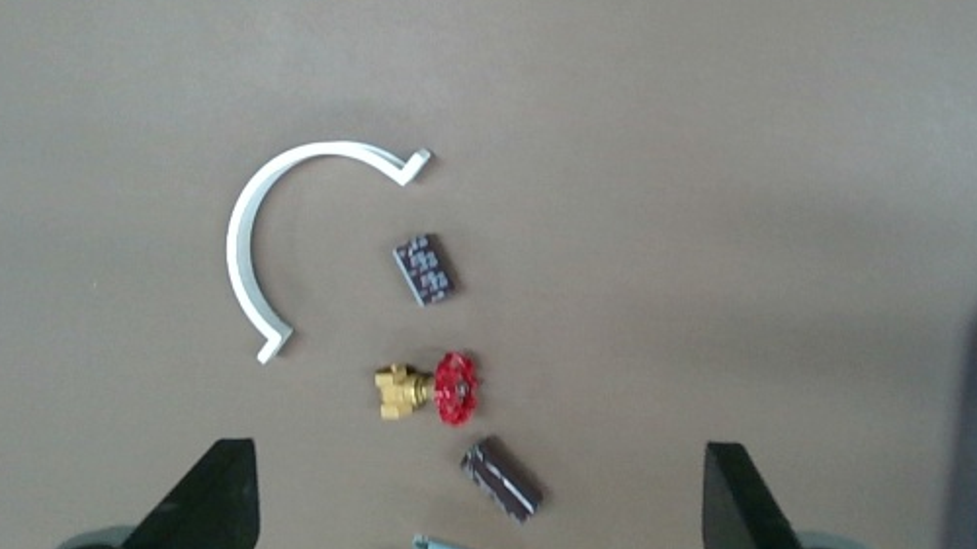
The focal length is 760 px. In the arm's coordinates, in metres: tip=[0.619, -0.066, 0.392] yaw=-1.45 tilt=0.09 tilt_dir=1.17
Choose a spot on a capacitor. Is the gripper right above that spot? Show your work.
Capacitor: pixel (505, 479)
Going straight down, the gripper lands at: (556, 257)
Gap right in the picture ≈ -0.041 m
Gap up in the picture ≈ -0.163 m
Picture right, in the arm's axes = (cos(yaw), sin(yaw)) = (cos(-1.45), sin(-1.45)) = (0.121, -0.993)
Picture up, in the arm's axes = (-sin(yaw), cos(yaw)) = (0.993, 0.121)
Move = gap right × picture right + gap up × picture up = -0.041 × (0.121, -0.993) + (-0.163) × (0.993, 0.121) = (-0.167, 0.021) m
New position = tip + move = (0.619, -0.066) + (-0.167, 0.021) = (0.452, -0.045) m
Length of the move = √((-0.167)² + 0.021²) = 0.168 m
Lined up (within 0.02 m)? 0.168 ≥ 0.02, so no
